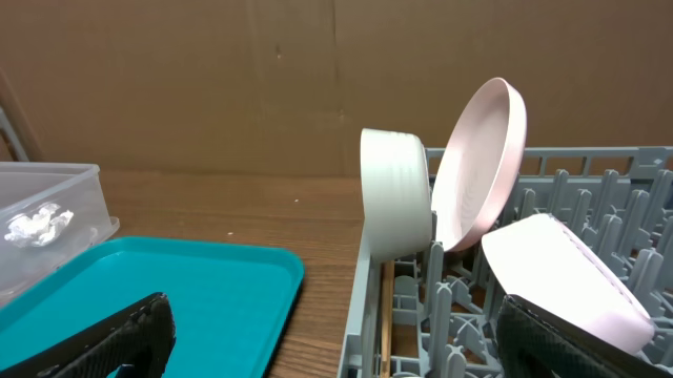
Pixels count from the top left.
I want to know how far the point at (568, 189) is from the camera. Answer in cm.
around 42.5cm
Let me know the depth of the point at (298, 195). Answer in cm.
around 58.7cm
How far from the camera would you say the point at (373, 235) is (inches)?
around 9.9in
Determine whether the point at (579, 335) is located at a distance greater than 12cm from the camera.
nope
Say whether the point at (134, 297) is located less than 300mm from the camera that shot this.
nope
